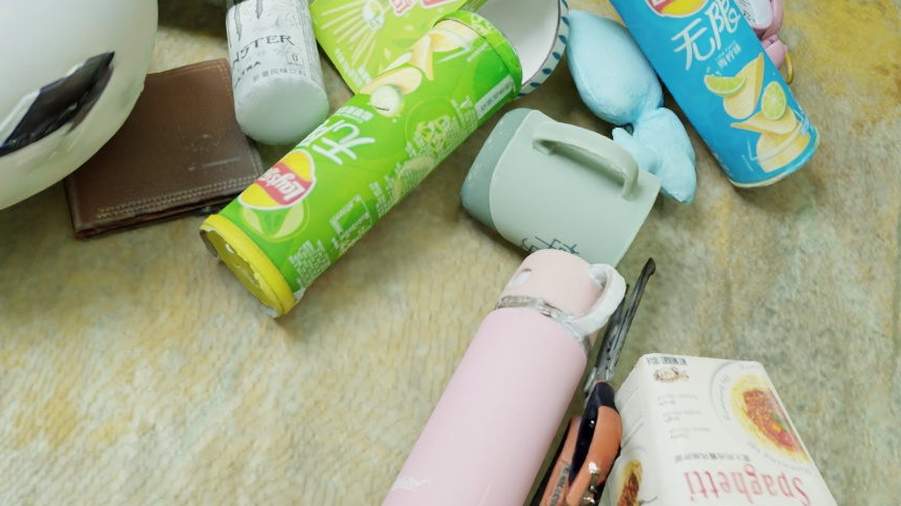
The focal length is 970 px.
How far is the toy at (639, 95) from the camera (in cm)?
69.2
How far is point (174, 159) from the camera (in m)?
0.60
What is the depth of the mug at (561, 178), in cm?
60.9
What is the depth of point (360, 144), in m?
0.56
